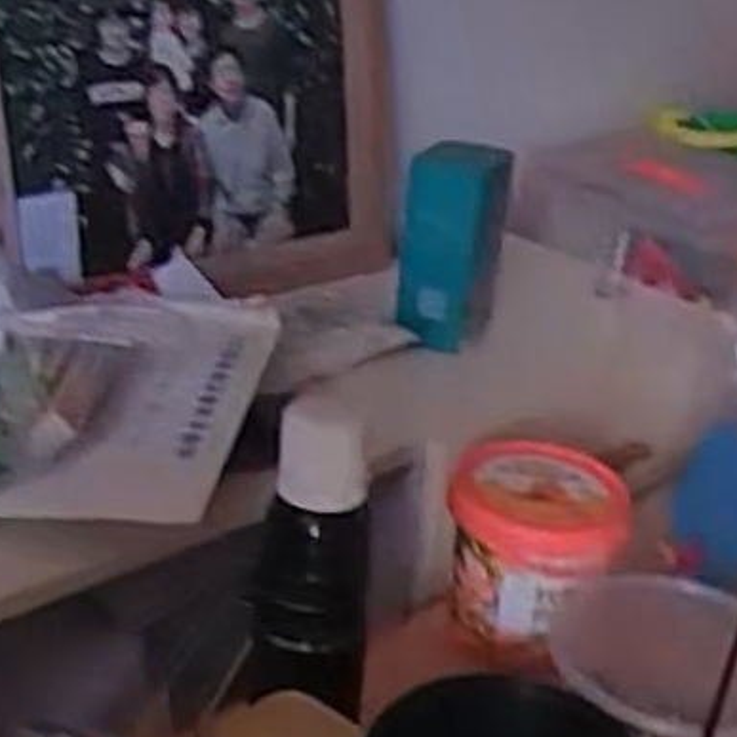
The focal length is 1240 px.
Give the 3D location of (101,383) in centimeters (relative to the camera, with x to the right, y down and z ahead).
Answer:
(-18.4, 1.1, 86.2)

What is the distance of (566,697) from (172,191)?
621 mm

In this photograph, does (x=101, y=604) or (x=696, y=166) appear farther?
(x=696, y=166)

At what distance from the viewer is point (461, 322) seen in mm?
1153

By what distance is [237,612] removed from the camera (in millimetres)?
921

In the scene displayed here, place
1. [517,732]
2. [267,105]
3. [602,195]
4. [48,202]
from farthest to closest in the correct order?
[602,195] > [267,105] > [48,202] > [517,732]

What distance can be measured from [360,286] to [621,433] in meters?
0.328

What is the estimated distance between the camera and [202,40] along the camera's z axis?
1159mm

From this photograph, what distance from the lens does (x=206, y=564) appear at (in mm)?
914

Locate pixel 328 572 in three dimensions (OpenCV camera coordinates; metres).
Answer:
(-0.023, 0.120, 0.722)

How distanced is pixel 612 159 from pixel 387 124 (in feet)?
1.044

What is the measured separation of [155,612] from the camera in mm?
931

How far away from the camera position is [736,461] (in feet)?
3.786

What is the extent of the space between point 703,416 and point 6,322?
672 millimetres

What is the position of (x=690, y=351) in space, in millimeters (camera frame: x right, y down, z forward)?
(308, -16, 1175)

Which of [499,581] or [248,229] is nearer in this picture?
[499,581]

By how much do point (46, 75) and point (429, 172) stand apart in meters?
0.336

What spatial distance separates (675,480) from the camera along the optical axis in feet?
3.836

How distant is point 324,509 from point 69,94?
0.558 m

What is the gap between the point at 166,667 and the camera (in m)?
0.927

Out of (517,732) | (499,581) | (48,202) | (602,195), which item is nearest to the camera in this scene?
(517,732)

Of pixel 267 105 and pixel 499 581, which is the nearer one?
pixel 499 581

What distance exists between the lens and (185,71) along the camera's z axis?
1152 millimetres
